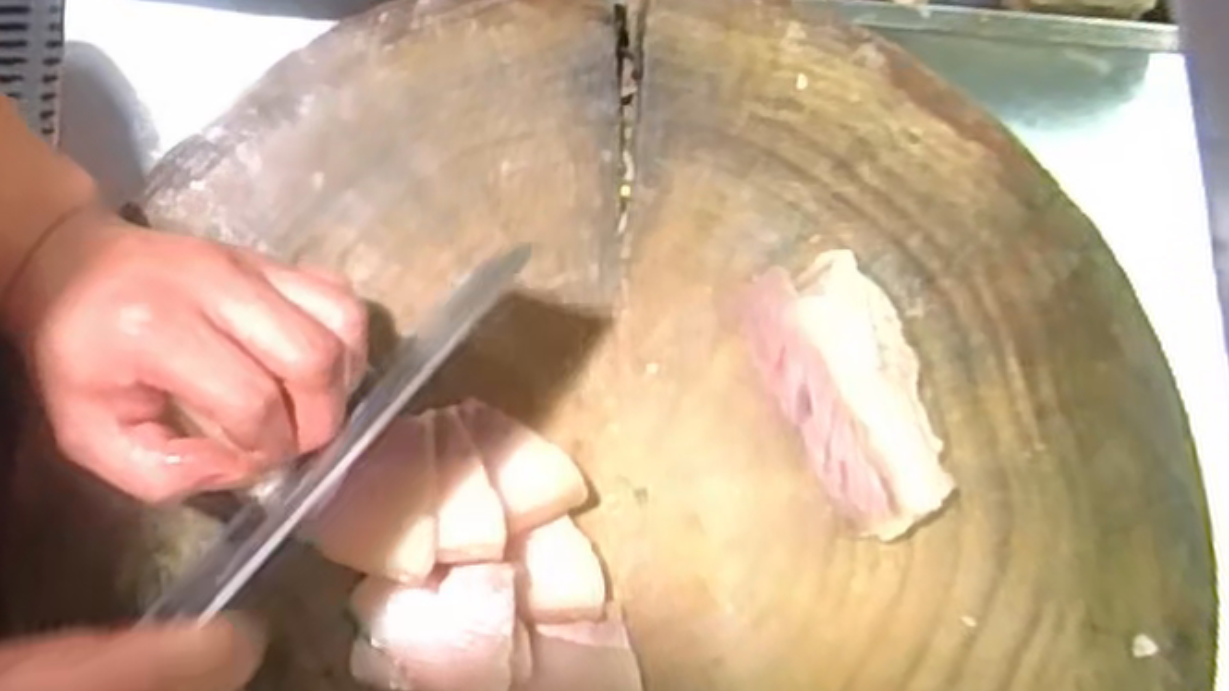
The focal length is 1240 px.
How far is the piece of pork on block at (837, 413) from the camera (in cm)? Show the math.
Edge pixels: (778, 268), (910, 533)
True size ≈ 11.6 cm
Size in pixels = √((910 − 778)² + (533 − 268)²) = 296 px
Distance = focal length × true size / size in pixels = 1240 × 11.6 / 296 = 48.6 cm
